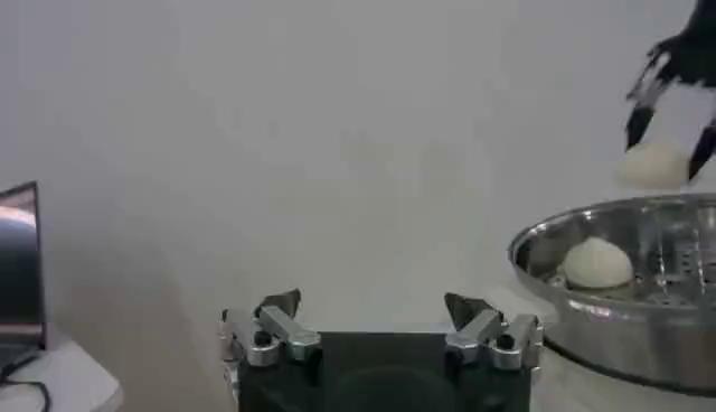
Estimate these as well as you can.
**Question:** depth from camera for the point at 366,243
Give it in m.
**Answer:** 0.708 meters, roughly.

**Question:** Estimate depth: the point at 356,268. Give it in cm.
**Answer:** It's 72.2 centimeters away.

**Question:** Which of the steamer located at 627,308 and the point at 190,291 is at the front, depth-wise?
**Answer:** The steamer located at 627,308 is closer to the camera.

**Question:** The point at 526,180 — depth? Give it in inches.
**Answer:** Roughly 25.7 inches from the viewpoint.

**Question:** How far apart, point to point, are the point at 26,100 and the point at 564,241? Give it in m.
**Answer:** About 0.939 meters apart.

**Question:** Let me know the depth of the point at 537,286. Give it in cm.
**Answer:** It's roughly 37.0 centimeters from the lens.

